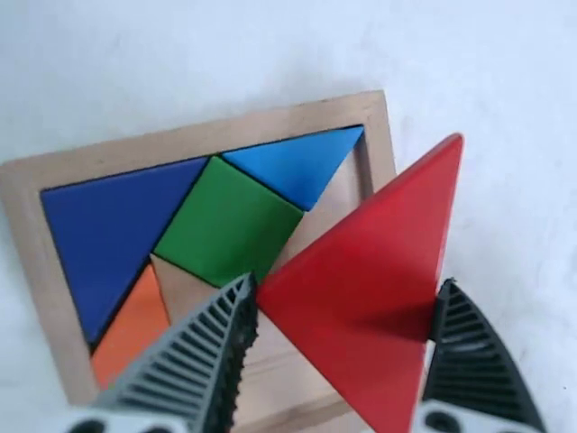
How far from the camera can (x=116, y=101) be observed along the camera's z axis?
0.419 feet

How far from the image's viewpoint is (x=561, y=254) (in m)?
0.18

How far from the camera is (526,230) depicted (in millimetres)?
172

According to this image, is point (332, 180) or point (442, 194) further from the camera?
point (332, 180)

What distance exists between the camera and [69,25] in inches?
4.81

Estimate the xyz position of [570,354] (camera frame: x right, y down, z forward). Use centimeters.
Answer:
(12.8, 6.2, 18.5)

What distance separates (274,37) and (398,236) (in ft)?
0.26

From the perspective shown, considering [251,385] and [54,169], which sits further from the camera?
[251,385]

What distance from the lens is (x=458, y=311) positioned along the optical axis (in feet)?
0.34

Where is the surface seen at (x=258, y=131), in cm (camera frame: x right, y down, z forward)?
(-1.0, -2.8, 13.1)

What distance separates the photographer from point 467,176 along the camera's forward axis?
0.16 m

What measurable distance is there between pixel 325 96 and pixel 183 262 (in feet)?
0.25

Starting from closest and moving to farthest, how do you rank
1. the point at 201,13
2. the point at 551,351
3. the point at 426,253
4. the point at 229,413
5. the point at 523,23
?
the point at 229,413
the point at 426,253
the point at 201,13
the point at 523,23
the point at 551,351

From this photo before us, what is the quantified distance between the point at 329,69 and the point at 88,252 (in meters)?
0.10

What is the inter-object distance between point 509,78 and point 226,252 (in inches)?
5.14

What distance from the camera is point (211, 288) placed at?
13.4cm

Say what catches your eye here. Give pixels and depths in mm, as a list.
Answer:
- red triangle [380, 234]: 105 mm
- tray [27, 226]: 118 mm

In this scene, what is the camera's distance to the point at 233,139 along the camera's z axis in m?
0.13
